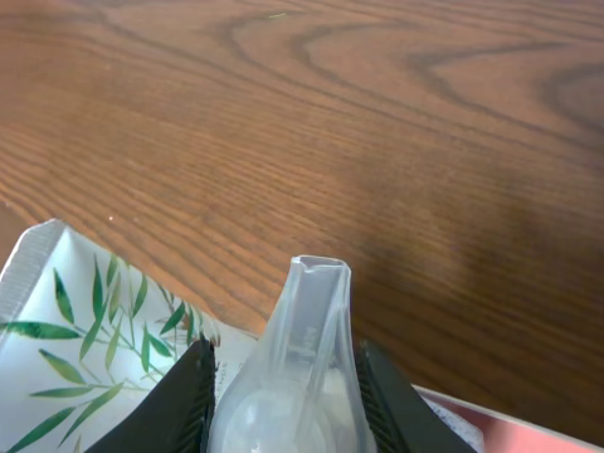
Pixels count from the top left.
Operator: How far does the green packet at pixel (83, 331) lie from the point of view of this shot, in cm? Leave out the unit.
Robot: 11.8
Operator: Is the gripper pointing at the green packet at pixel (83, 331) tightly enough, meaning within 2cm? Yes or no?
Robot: no
